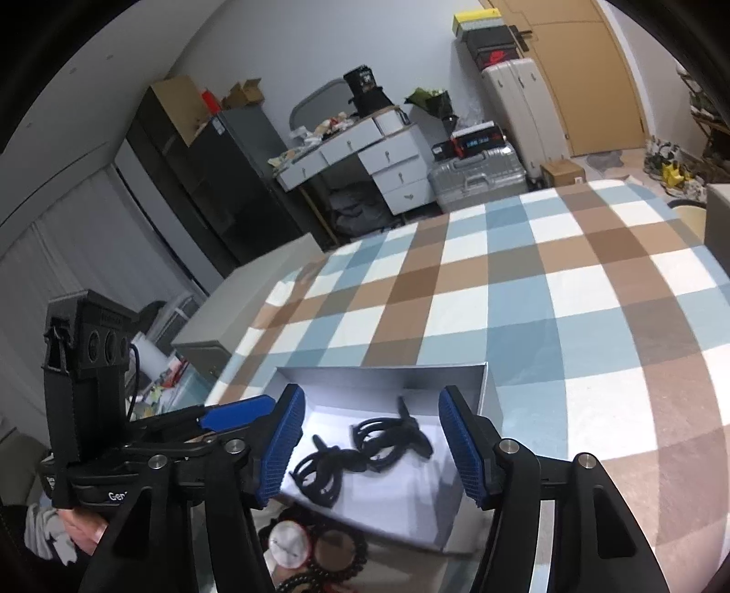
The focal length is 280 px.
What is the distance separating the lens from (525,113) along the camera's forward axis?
3.211ft

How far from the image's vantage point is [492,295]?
26.6 cm

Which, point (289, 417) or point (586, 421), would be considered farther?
point (586, 421)

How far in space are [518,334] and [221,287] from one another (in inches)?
33.58

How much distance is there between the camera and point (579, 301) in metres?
0.199

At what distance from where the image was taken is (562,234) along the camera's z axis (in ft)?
0.894

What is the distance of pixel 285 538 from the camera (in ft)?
0.510

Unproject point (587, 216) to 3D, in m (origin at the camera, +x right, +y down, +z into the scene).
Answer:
(0.276, -0.130, 0.268)

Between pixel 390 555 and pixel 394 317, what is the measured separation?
9.57 inches

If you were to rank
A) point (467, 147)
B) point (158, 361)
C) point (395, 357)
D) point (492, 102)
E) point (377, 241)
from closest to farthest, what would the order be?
point (395, 357) → point (377, 241) → point (158, 361) → point (467, 147) → point (492, 102)

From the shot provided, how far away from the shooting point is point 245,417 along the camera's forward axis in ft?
0.592

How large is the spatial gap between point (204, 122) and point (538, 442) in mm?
2771

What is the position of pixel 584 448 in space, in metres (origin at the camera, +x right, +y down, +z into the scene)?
(0.129, 0.080, 0.122)

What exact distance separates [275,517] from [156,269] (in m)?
3.569

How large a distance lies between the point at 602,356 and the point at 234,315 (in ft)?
1.832

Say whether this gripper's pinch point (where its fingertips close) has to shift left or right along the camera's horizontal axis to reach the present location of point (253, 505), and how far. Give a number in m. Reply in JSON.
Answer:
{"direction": "left", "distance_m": 0.033}

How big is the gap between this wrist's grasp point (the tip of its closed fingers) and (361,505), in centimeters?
10.6

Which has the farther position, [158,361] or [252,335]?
[158,361]

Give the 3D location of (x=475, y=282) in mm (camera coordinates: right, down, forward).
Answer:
(112, -38, 294)

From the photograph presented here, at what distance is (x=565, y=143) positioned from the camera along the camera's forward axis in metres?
1.006

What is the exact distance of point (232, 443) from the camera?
0.235 ft

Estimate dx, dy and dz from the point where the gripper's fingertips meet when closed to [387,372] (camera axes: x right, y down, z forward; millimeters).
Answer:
(8, -1, 48)

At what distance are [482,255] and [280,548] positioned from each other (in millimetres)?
368

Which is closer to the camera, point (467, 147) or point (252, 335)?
point (252, 335)

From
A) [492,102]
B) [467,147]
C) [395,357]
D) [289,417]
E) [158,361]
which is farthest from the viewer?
[492,102]

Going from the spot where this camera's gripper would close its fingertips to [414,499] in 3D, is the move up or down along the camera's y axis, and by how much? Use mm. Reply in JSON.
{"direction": "down", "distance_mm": 83}

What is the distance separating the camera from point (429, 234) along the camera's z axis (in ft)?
1.451
